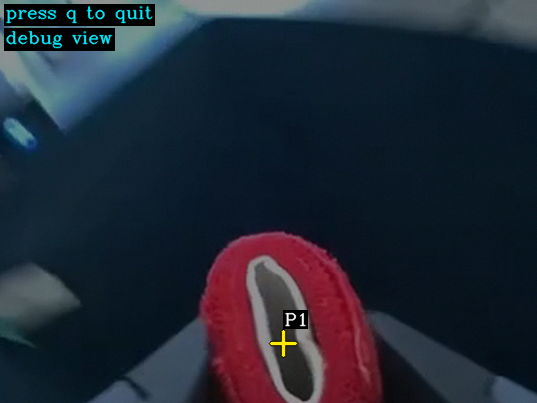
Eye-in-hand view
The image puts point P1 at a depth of nine centimetres.
